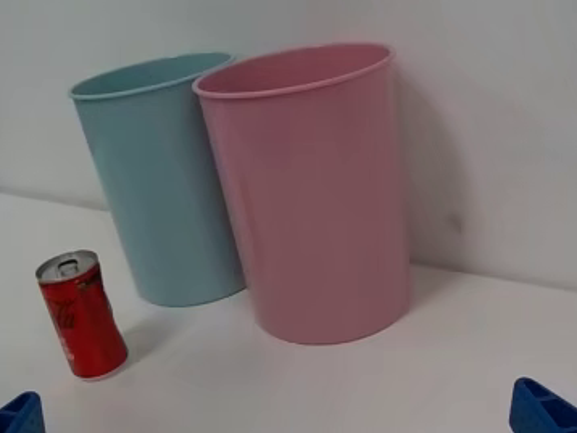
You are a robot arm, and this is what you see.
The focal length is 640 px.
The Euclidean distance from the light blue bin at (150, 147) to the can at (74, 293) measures 144 mm.
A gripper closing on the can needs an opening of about 45 mm.
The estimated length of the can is 108 mm.
